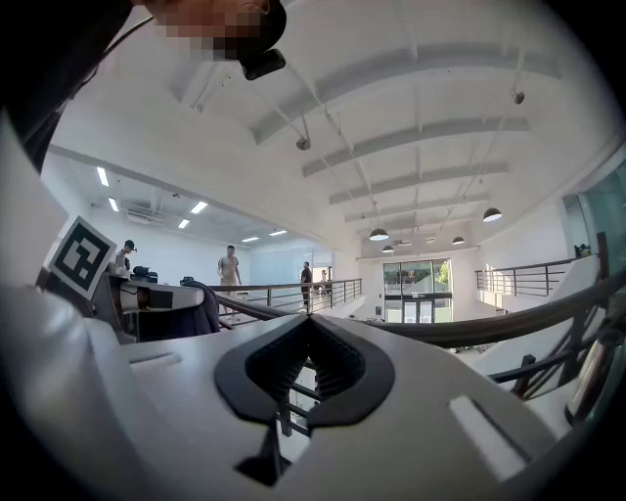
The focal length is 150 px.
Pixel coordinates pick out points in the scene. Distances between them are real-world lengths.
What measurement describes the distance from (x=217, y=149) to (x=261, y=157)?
0.84 meters

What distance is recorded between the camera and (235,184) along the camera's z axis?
6.321ft

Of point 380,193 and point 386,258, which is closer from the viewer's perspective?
point 380,193

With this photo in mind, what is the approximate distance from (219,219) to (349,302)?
20.044ft

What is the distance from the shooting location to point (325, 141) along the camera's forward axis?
2.47 meters

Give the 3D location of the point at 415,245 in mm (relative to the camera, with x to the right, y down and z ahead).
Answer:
(3964, -49, 5132)

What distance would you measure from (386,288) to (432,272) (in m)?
2.30

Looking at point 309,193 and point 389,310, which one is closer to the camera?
point 309,193

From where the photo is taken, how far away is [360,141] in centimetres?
242.8

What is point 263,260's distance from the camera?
271.67 inches

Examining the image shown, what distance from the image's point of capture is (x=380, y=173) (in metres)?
3.29

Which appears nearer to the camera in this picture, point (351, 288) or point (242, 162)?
point (242, 162)

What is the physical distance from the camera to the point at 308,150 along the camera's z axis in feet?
8.88

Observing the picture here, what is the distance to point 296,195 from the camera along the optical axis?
3.21 m

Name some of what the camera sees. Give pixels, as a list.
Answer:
- handrail [478,324]

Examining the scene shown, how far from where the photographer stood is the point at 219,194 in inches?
67.85

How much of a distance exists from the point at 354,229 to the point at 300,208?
3.81m

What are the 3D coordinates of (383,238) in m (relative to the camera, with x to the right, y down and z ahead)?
(1.752, -0.204, 3.499)
